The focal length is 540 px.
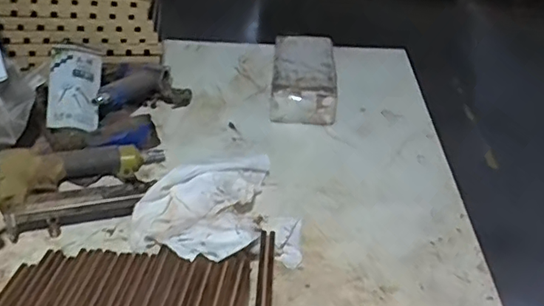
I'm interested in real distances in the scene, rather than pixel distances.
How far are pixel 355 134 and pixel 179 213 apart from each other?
0.34m

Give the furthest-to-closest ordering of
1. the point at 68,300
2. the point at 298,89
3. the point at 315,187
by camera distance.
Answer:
1. the point at 298,89
2. the point at 315,187
3. the point at 68,300

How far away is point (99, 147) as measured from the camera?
0.74 meters

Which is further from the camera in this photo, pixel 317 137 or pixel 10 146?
pixel 317 137

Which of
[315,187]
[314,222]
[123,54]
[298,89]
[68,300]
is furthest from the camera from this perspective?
[123,54]

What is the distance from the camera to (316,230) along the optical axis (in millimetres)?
671

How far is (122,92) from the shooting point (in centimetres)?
80.2

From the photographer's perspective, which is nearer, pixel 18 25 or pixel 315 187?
pixel 315 187

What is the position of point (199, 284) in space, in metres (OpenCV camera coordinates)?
(-0.069, 0.126, 0.519)

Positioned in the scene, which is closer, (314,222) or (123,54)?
(314,222)

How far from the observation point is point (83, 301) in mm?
490

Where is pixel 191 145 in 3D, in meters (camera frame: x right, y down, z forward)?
(-0.123, -0.011, 0.831)

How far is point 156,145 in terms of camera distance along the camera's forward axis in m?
0.81

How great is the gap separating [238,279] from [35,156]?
13.77 inches

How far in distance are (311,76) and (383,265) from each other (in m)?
0.37

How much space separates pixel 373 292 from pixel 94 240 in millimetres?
331

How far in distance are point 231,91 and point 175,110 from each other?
131 mm

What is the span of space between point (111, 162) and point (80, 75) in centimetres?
16.5

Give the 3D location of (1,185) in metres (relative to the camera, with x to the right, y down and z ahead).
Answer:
(-0.331, 0.039, 0.666)

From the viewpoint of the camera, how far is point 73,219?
2.122 feet

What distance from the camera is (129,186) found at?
0.69 metres

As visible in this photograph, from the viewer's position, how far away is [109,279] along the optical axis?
511mm

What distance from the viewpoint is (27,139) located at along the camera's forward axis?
0.81 m
